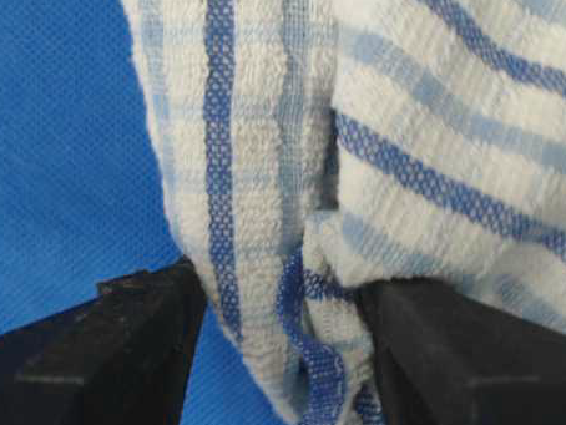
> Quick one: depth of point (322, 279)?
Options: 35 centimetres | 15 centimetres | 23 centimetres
15 centimetres
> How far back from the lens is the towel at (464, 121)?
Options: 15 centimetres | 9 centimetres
15 centimetres
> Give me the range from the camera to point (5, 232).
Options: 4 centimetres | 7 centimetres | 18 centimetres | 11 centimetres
18 centimetres
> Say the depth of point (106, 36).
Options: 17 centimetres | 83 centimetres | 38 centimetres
17 centimetres
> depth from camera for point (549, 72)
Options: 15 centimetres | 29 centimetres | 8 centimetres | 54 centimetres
15 centimetres
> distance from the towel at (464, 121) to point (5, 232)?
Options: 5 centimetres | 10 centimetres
10 centimetres
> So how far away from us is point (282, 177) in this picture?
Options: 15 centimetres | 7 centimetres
15 centimetres
